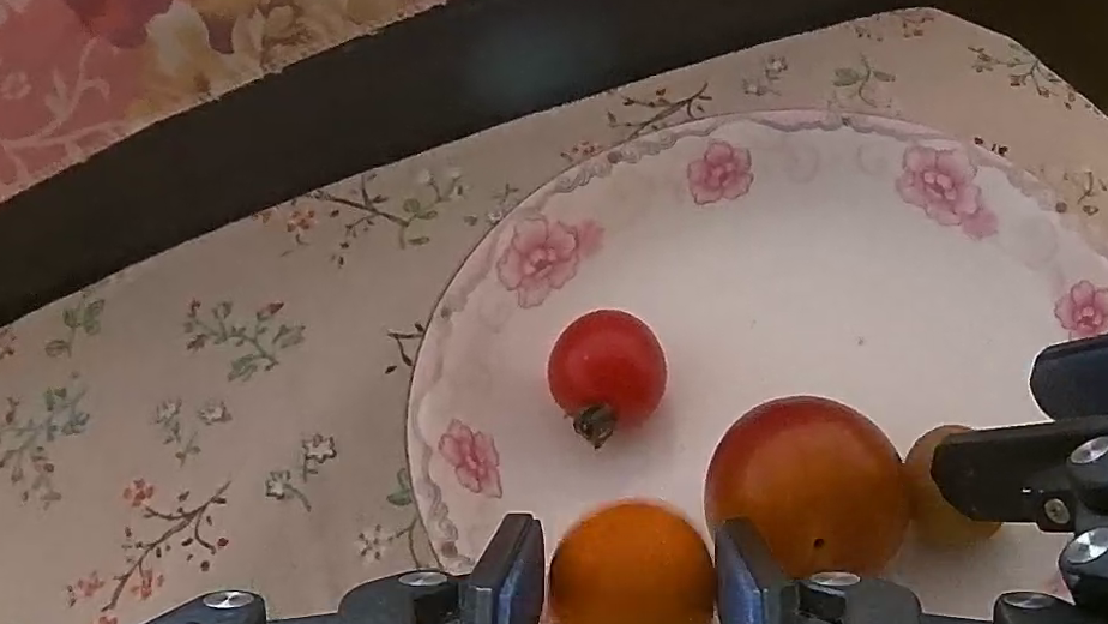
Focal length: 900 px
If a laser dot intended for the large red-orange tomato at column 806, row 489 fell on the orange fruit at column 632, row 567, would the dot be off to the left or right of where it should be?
left
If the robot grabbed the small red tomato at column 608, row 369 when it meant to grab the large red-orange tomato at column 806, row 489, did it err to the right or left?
left
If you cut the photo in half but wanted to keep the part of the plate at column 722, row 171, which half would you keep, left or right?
right
